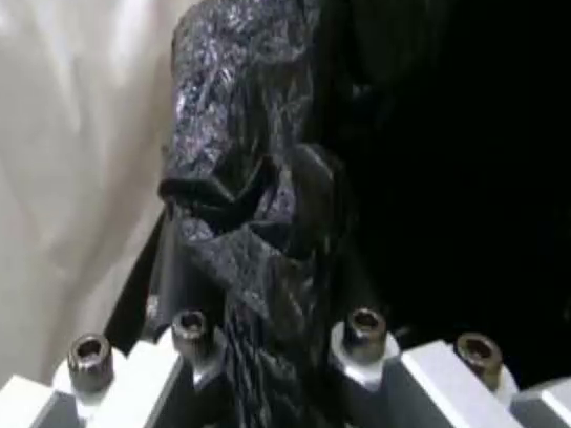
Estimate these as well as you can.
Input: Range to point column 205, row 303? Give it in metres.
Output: 0.102 metres.
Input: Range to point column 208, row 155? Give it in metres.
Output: 0.105 metres.
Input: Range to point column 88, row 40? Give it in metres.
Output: 0.325 metres.
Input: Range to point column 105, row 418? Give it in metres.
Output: 0.076 metres.
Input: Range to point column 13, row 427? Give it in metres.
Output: 0.074 metres.
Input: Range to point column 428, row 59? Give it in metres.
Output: 0.148 metres.
